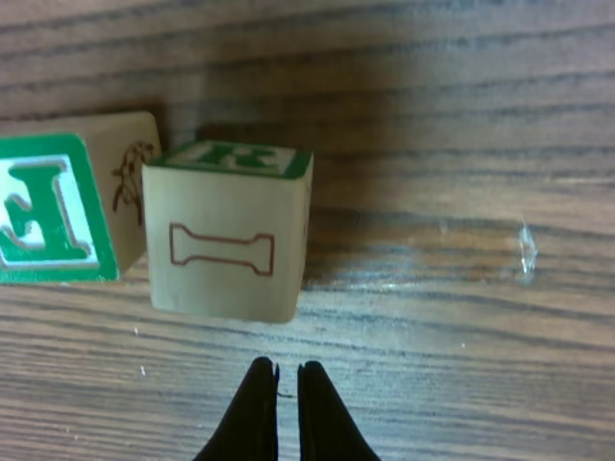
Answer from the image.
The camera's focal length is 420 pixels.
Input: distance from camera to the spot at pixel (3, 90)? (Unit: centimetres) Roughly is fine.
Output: 10 centimetres.
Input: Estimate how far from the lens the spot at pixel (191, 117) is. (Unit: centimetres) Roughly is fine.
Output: 10 centimetres.
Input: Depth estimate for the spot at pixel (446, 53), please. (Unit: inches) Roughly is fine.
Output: 4 inches.
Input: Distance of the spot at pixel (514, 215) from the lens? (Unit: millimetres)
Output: 102 millimetres.
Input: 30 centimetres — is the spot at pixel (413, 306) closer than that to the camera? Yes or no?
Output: Yes.
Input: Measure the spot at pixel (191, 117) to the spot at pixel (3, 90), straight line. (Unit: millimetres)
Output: 48 millimetres.
